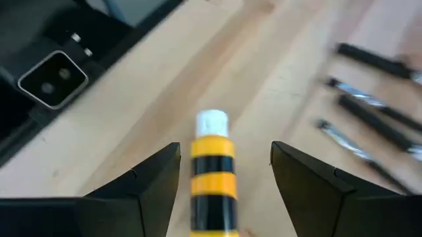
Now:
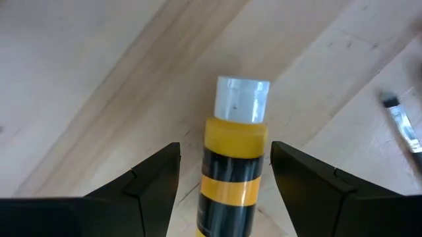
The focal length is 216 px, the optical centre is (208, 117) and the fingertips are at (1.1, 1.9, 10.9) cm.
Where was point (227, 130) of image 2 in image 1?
[205, 141]
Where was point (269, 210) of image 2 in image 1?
[255, 231]
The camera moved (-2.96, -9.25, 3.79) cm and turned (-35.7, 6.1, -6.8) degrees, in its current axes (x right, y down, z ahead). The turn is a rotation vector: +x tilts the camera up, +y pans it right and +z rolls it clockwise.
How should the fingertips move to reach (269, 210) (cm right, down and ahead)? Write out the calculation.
In image 1: (255, 231)
Lens distortion: small
Without the rotation = (255, 231) rotated by (35.7, -6.1, 6.8) degrees = (222, 90)
Disparity in y = 90 - 210 = -120 px
Pixels from centre = 90 - 117 = -27 px
Depth = (focal length · move down - pixels from centre · move ahead) / disparity = (216 · (-9.25) - (-27) · 3.79) / (-120) = (-1998 - (-102.33)) / (-120) = -1895.67 / (-120) = 15.8 cm
Right of the camera = (x - centre x) · depth / focal length = (269 - 208) · 15.8 / 216 = 4.5 cm
Down from the camera = (y - centre y) · depth / focal length = (210 - 117) · 15.8 / 216 = 6.8 cm
Offset = (right, down, depth) - fingertips = (4.5, 6.8, 15.8) - (1.1, 1.9, 10.9) = (3.4, 4.9, 4.9) cm
If I closed now, would that point be between the fingertips? no
